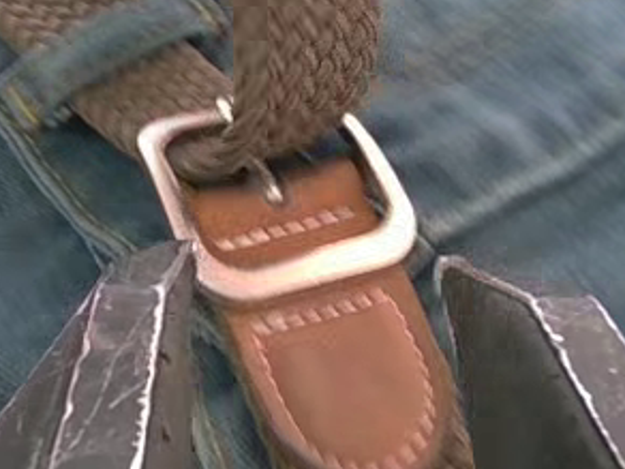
buckle pixel: (279, 210)
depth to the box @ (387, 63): can't see any box
the belt @ (287, 9) range from camera: 14.0 cm
point-to-point distance the spot at pixel (56, 243)–the spot at pixel (576, 18): 12.3 cm
